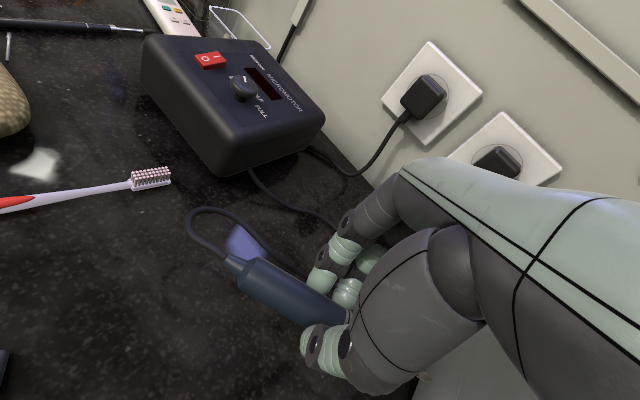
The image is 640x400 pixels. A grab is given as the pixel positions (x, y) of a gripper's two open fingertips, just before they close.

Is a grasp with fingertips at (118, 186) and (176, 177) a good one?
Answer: Yes

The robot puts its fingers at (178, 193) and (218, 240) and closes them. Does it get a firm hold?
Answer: No

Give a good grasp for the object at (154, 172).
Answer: [[142, 167], [155, 195]]

